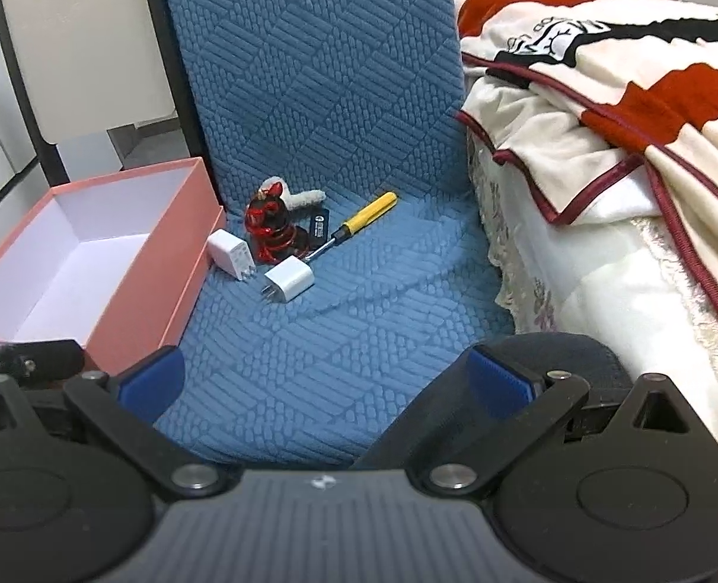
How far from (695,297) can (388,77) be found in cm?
42.1

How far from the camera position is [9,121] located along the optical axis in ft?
2.003

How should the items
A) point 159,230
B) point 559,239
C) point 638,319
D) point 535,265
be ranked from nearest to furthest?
point 638,319 → point 559,239 → point 535,265 → point 159,230

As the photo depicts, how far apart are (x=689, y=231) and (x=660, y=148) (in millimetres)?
71

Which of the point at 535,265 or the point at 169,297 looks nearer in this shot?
the point at 535,265

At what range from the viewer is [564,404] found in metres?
0.076

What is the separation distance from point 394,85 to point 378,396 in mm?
361

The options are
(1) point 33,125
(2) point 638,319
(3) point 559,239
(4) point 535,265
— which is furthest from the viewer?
(1) point 33,125

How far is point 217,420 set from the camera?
0.369 m

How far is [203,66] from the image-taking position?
474 mm

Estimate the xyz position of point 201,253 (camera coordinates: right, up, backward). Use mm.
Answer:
(-195, 45, -523)

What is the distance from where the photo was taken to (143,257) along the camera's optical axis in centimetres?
40.0

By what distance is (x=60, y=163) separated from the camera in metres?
0.609

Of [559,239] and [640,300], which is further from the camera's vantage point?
[559,239]

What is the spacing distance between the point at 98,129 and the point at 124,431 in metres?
0.649

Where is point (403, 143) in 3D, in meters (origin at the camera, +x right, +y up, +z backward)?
(0.059, 0.189, -0.542)

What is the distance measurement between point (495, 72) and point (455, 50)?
56mm

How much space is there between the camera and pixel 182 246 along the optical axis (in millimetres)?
480

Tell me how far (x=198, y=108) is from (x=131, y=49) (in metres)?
0.130

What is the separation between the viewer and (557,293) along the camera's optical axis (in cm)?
26.6

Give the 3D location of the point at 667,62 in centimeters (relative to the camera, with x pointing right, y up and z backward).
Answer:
(33.9, 22.9, -33.7)

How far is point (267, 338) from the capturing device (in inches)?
17.51

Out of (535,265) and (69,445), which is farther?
(535,265)
